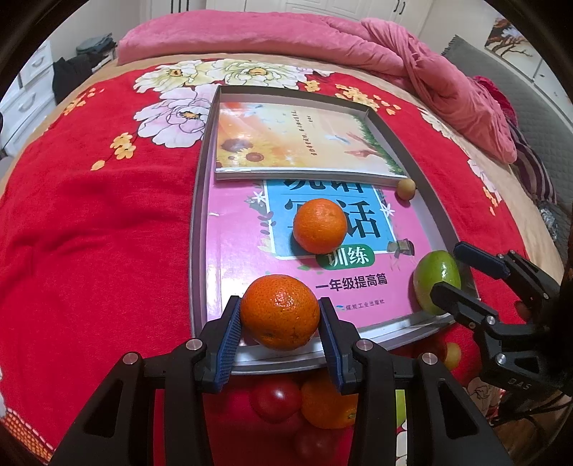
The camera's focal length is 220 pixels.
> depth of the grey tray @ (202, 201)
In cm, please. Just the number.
15.0
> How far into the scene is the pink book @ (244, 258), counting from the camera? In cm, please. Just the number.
15.0
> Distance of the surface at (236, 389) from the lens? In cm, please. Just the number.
11.0
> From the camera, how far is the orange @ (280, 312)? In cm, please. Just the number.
9.8
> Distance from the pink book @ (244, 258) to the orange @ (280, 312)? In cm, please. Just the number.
6.2
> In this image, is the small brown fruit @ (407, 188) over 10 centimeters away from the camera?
Yes.
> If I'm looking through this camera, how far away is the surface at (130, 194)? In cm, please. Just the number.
15.2
